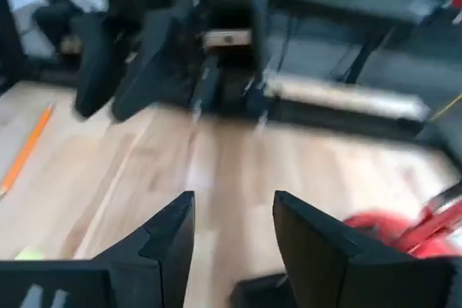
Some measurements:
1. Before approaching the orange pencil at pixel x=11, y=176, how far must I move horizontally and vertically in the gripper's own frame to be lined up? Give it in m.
0.240 meters left, then 0.079 meters down
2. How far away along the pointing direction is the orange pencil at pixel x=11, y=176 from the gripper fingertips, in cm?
18.8 centimeters
